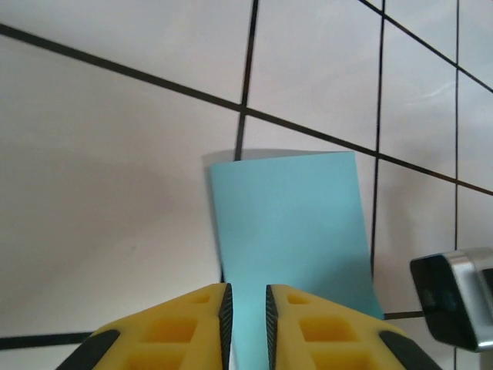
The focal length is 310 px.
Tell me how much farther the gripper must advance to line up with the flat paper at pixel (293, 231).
About 6.1 cm.
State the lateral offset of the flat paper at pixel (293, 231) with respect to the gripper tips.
I'd say 2.3 cm to the right.
